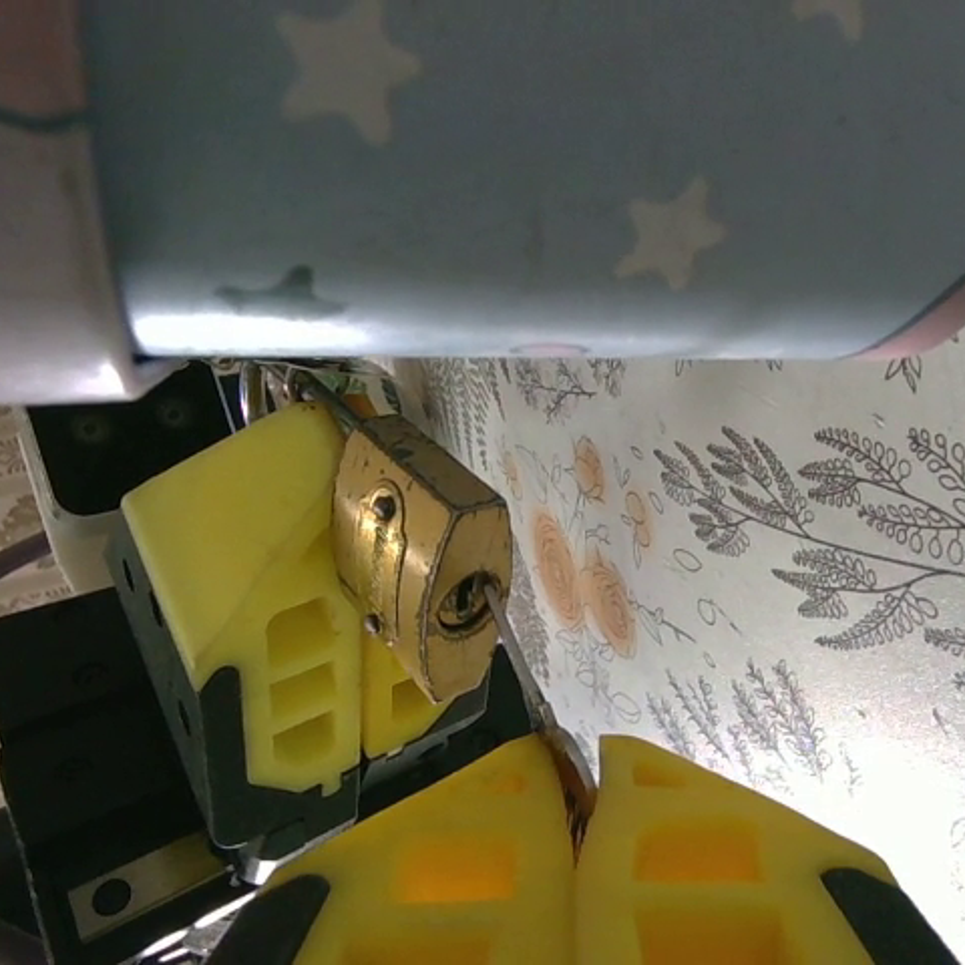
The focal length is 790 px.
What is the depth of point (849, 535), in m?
0.115
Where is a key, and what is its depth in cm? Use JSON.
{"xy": [567, 756], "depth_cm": 8.4}
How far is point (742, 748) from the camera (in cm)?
16.1
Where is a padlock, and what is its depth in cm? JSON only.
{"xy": [419, 584], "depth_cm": 10.0}
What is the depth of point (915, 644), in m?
0.107
